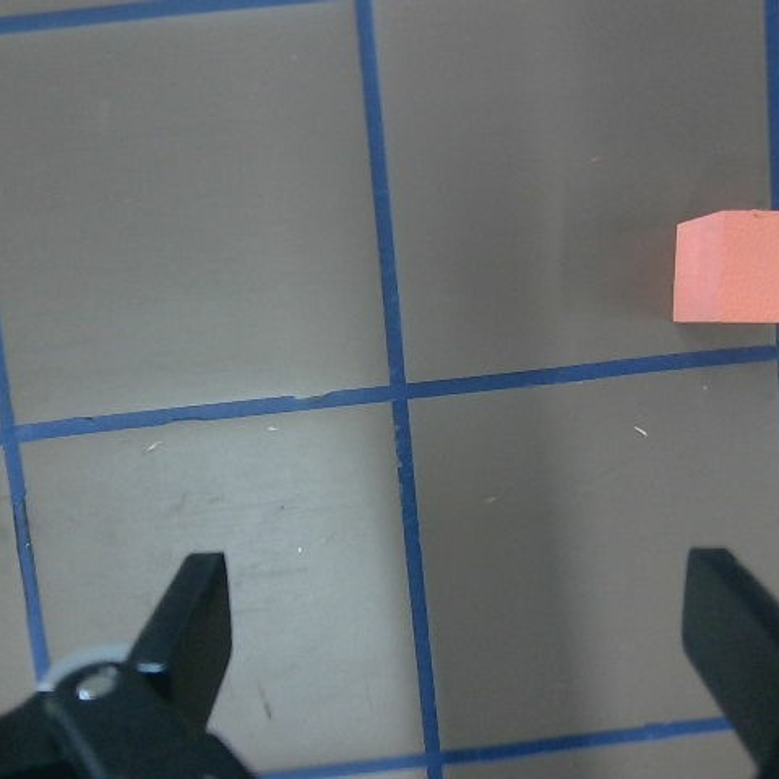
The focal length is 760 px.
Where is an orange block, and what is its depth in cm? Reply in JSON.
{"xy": [750, 266], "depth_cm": 40.1}
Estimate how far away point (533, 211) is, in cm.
45.6
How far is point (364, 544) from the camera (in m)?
0.472
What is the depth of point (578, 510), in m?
0.474
